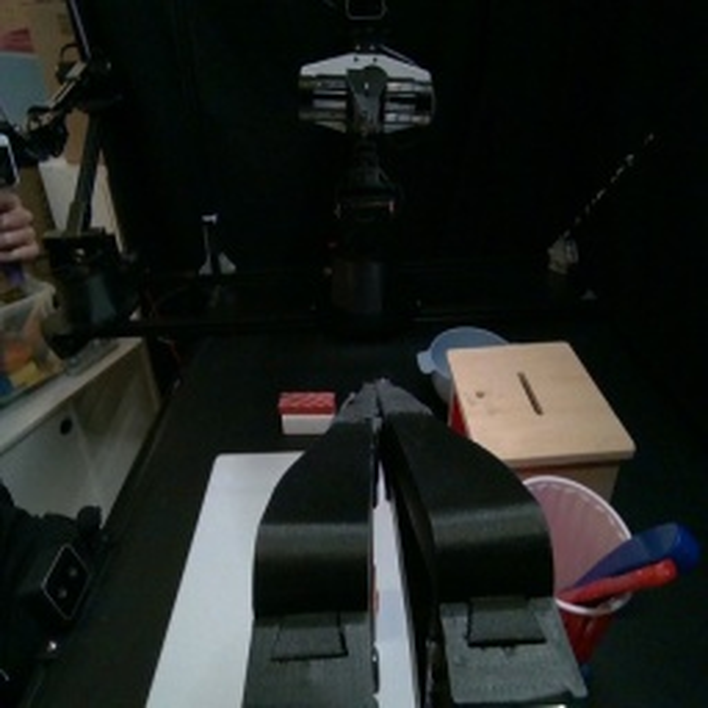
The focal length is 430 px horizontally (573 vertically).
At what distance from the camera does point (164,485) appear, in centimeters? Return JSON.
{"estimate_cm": 51.7}
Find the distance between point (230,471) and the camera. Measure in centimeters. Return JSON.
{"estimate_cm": 53.1}
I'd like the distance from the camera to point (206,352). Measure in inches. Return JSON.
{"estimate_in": 28.2}
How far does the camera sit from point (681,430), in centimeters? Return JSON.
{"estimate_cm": 57.9}
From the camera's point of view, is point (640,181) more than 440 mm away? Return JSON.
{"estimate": true}
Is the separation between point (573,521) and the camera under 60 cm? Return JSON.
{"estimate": true}
